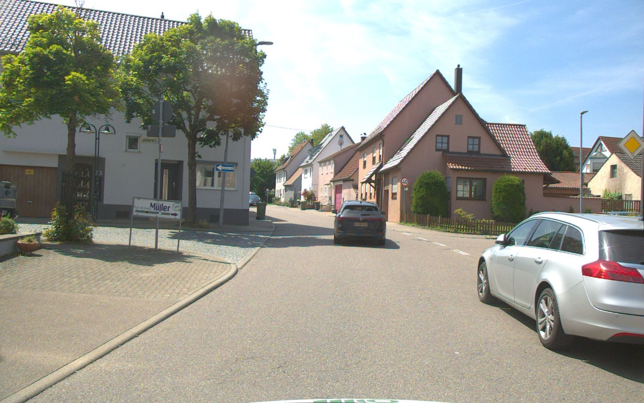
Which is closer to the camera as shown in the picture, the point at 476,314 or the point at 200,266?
the point at 476,314

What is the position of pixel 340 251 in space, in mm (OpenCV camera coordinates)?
(399, 1521, 16257)

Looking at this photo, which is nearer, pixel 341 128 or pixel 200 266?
pixel 200 266

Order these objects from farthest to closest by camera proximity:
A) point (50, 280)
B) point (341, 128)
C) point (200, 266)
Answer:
point (341, 128), point (200, 266), point (50, 280)

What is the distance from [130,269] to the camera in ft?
34.7

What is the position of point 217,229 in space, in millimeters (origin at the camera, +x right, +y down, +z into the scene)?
(-4494, 1208, 22171)

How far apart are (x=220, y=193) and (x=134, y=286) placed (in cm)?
1665

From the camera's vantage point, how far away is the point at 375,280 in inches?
420

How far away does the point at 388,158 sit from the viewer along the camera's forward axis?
39784mm

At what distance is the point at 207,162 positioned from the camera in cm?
2512

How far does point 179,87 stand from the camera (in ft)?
65.6

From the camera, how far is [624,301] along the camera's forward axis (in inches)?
200

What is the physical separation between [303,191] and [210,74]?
4880 centimetres

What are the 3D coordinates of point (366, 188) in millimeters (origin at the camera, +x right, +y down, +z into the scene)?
(3420, -849, 47594)

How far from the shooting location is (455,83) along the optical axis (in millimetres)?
40758

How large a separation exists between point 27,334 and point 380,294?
5.22m

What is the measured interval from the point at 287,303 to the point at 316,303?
19.9 inches

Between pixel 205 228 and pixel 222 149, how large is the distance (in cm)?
483

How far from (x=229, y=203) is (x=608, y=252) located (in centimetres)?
2139

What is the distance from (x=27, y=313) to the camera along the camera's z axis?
21.4ft

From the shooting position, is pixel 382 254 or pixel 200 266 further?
pixel 382 254

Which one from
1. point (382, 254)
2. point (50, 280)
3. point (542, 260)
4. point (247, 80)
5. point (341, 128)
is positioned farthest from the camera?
point (341, 128)

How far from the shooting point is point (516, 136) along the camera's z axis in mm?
36920
